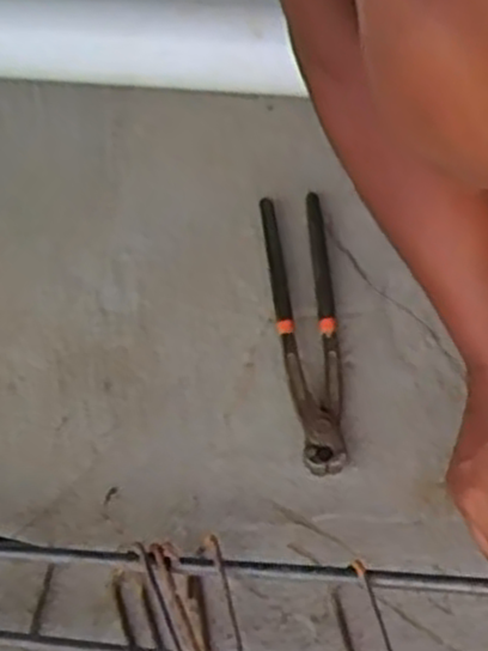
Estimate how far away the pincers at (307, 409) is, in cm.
60.7
